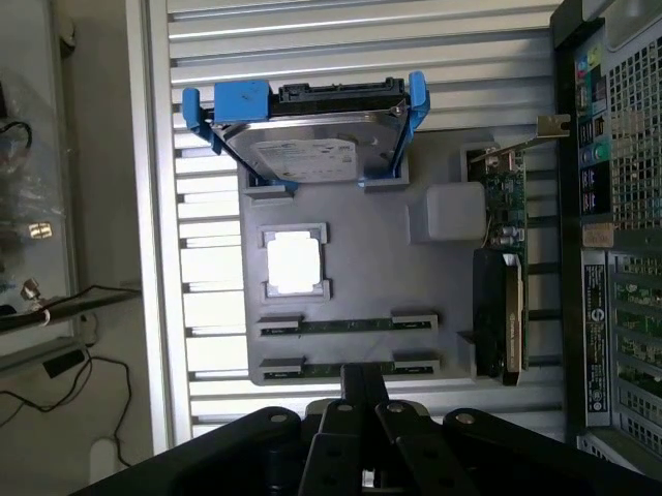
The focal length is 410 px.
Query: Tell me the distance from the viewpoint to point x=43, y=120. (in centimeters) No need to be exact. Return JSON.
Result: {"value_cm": 111}
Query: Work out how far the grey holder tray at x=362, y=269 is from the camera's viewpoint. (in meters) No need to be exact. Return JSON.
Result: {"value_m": 0.34}
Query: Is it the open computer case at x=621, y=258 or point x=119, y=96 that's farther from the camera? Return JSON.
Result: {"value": "point x=119, y=96"}
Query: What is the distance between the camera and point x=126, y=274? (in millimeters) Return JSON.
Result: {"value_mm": 1235}
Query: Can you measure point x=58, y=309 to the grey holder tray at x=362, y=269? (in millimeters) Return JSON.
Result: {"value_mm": 373}
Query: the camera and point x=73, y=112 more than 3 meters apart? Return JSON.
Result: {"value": false}
